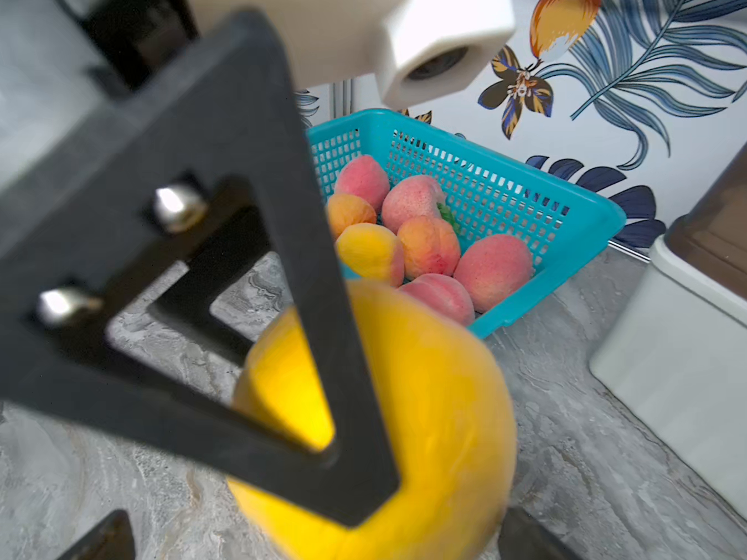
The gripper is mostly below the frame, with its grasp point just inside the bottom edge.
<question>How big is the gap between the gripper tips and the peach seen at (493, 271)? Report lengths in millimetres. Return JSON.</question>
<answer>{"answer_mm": 314}</answer>
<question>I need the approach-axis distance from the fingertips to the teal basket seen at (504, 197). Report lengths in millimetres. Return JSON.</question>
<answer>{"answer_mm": 377}</answer>
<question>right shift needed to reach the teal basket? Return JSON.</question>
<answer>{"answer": true}</answer>
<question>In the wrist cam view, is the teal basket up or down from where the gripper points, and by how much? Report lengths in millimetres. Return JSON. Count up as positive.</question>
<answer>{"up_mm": 14}</answer>
